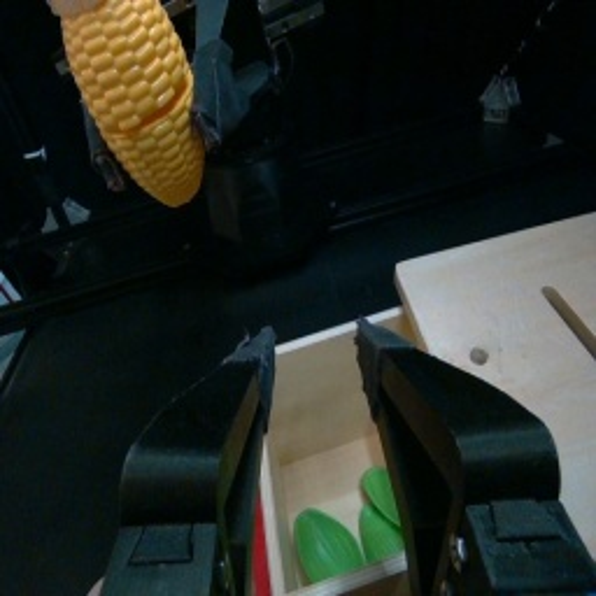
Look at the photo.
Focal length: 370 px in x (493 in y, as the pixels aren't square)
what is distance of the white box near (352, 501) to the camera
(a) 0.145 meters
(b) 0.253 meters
b
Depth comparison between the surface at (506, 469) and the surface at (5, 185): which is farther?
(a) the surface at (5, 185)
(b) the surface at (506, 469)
a
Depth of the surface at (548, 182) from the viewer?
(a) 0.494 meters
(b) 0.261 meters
a
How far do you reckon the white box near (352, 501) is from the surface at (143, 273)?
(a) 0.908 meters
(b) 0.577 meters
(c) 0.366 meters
c
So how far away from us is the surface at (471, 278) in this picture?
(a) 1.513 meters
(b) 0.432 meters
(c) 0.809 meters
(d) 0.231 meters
d
